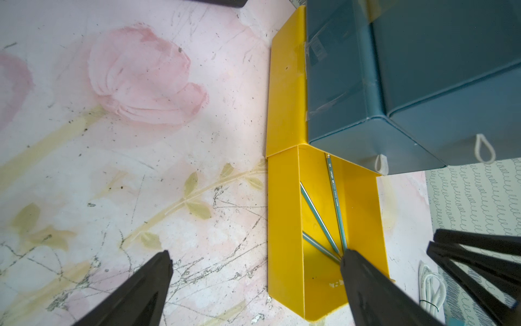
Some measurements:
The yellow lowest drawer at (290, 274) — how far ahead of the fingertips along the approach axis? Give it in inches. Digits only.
2.3
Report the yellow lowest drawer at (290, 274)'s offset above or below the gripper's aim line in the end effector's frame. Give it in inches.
3.9 down
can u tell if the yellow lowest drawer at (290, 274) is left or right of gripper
right
